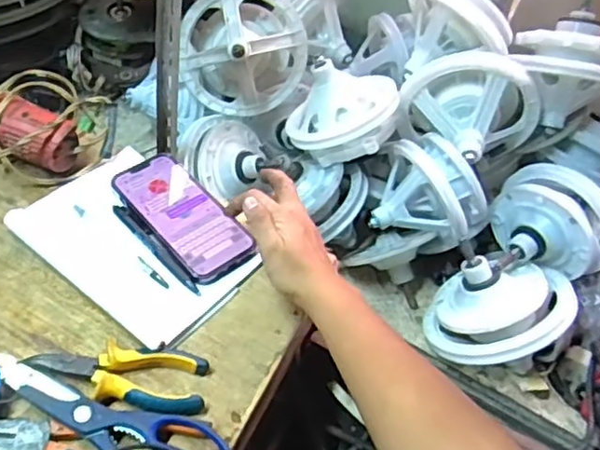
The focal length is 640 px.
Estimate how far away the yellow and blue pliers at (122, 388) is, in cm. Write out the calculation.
Edges: (27, 357), (204, 375)
Physical span parallel to the image plane ≈ 15.2 cm
Apparent span = √((204 - 27)² + (375 - 357)²) = 178 px
Depth = focal length × physical span / apparent span = 640 × 15.2 / 178 = 54.7 cm
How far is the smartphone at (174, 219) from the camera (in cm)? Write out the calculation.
Edges: (132, 166), (233, 270)
Physical span parallel to the image plane ≈ 15.1 cm
Apparent span = √((233 - 132)² + (270 - 166)²) = 145 px
Depth = focal length × physical span / apparent span = 640 × 15.1 / 145 = 66.6 cm
